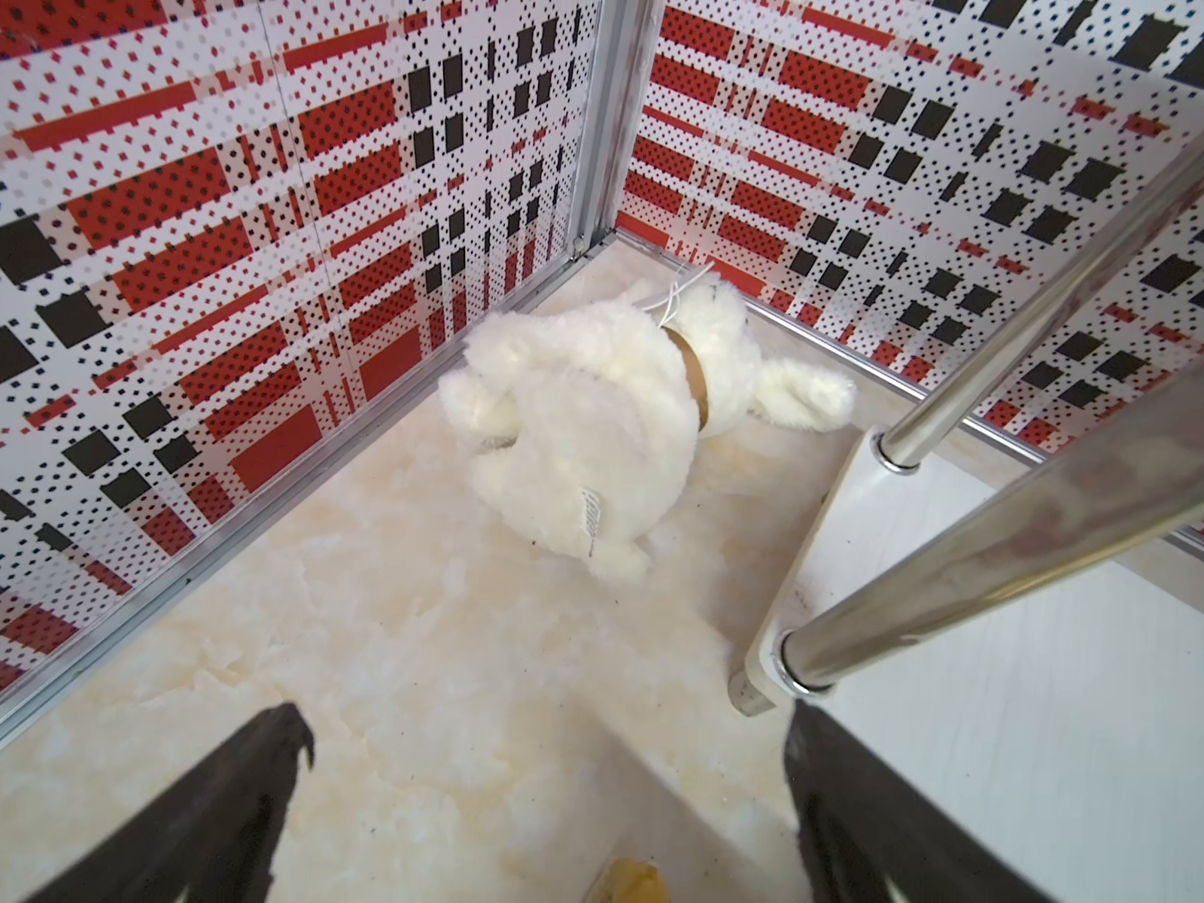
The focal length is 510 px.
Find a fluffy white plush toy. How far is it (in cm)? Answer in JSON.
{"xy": [581, 418], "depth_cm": 25.8}
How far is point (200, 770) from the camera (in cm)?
7.8
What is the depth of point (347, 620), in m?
0.30
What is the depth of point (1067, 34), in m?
0.32
